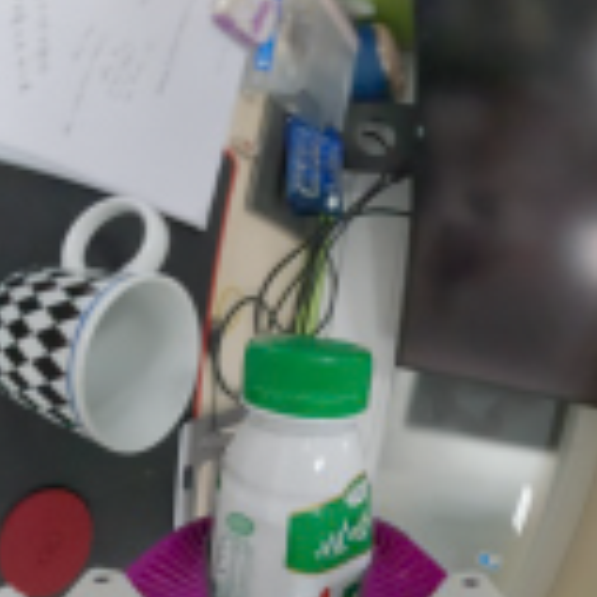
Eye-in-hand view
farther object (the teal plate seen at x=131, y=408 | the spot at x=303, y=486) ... Teal plate not visible
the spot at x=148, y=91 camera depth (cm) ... 23.8
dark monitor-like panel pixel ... x=533, y=204
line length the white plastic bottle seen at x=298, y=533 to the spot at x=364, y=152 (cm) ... 50.3
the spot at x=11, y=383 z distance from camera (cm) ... 14.9
